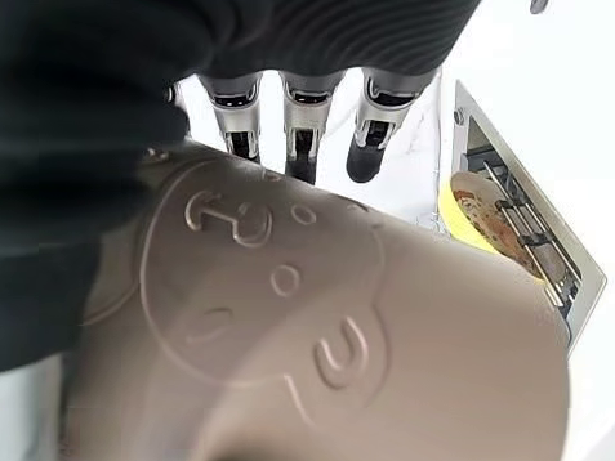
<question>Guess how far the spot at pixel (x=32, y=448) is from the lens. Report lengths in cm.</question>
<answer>6.3 centimetres</answer>
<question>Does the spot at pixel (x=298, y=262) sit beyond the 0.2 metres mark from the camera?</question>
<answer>nope</answer>
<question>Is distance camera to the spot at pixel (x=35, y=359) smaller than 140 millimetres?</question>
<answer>yep</answer>
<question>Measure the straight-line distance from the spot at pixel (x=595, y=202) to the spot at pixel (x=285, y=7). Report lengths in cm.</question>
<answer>40.6 centimetres</answer>
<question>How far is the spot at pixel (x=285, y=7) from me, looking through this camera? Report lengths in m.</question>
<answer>0.069 metres</answer>
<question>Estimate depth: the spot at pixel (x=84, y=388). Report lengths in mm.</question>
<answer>75 millimetres</answer>
